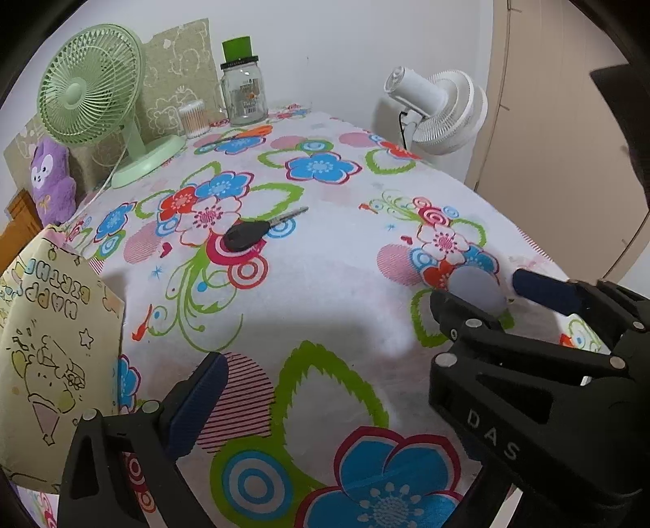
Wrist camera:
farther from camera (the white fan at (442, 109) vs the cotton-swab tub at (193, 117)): the white fan
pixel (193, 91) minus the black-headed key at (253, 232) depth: 18cm
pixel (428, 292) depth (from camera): 15cm
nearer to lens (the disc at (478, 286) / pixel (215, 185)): the disc at (478, 286)
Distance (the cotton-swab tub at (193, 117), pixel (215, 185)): 29cm
